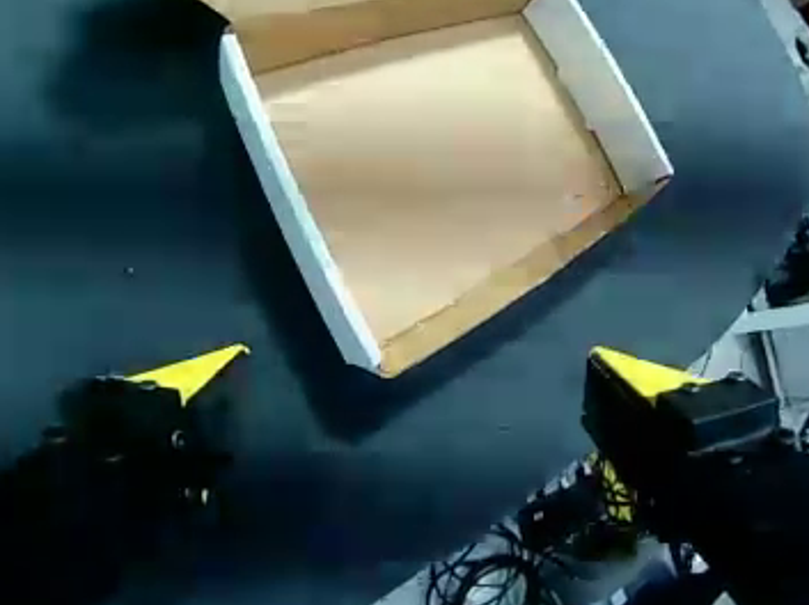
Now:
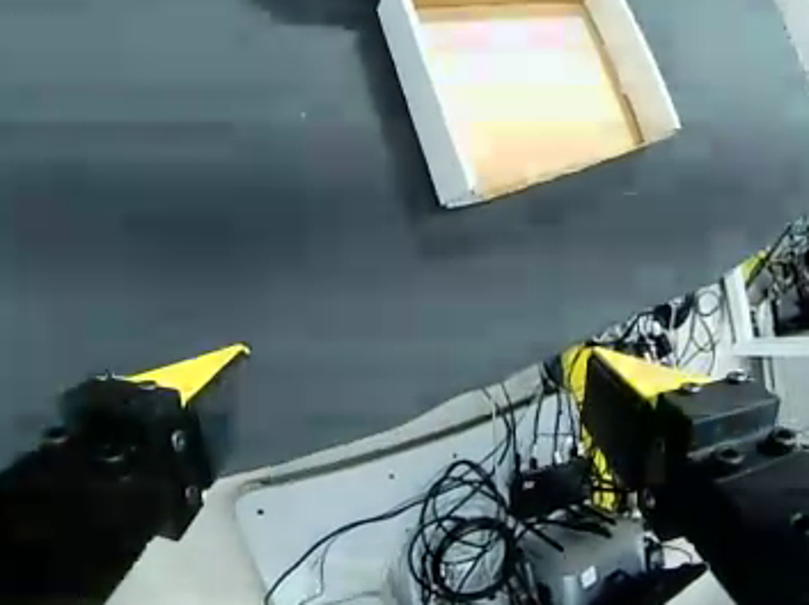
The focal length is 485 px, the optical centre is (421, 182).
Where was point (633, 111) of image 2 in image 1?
[605, 153]
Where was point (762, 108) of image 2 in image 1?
[750, 102]
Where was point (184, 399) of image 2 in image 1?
on the gripper
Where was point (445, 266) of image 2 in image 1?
[369, 438]
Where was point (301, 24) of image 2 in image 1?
[120, 127]
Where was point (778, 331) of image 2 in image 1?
[772, 301]
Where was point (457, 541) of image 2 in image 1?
[474, 585]
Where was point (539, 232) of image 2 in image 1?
[496, 358]
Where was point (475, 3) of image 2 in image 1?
[366, 44]
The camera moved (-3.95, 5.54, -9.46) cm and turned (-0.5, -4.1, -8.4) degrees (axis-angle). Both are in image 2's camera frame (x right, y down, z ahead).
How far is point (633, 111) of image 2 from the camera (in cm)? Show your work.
Match in image 1: (605, 153)
Lens distortion: too large to triangulate
Depth by eye ≈ 36.3 cm
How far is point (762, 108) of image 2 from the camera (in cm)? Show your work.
Match in image 1: (750, 102)
Lens distortion: too large to triangulate
Depth by eye ≈ 47.1 cm
